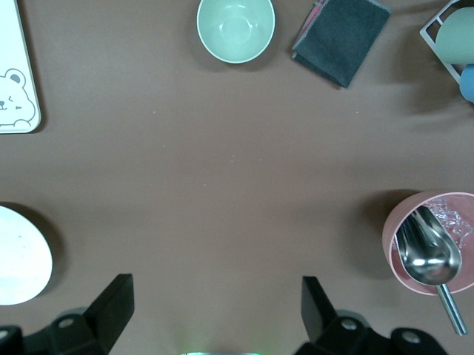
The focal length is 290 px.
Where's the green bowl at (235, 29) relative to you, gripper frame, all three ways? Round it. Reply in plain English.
The end effector reaches the green bowl with its fingertips after moving 1 cm right, 27 cm up and 34 cm forward.

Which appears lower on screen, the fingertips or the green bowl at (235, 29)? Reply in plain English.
In the image, the fingertips appear lower than the green bowl at (235, 29).

